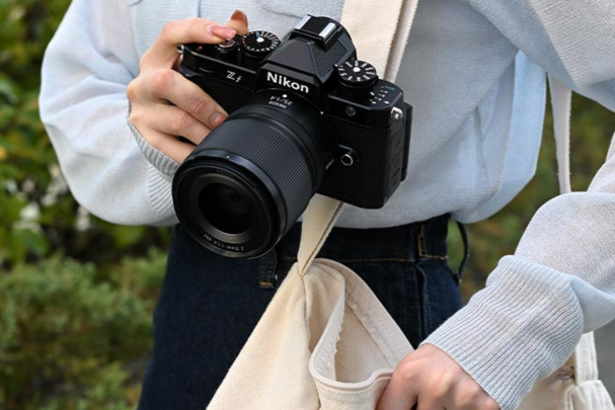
Say how far the black mirrorless camera at (287,135) is from the camera mode dial at (258,44). I need it in mm.
=> 69
Say how far the lens focus ring at (270,158) is from the ribbed cuff at (153,152). I need it in mm.
=> 133
Say how far the camera lens at (254,175) is from the point at (463,332). I need it in mm.
=> 151
Say how far the point at (444,105) is from the point at (378,4). I need it in mm.
=> 94
How far does the black mirrorless camera at (287,135) lie from the point of view of this shot (mm)?
=> 924
The ribbed cuff at (153,152) is how far from the camera (mm)?
=> 1018
What's the distance to the camera mode dial at (258,44) from the camera position (mm)?
=> 961
